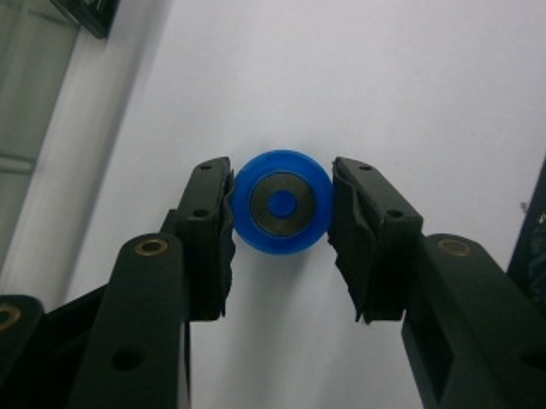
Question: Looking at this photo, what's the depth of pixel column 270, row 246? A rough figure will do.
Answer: 10 centimeters

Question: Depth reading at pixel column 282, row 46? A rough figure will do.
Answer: 12 centimeters

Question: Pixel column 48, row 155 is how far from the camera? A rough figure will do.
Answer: 12 centimeters

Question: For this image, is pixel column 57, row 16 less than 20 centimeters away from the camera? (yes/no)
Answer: Yes

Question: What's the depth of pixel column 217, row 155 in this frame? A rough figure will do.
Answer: 12 centimeters

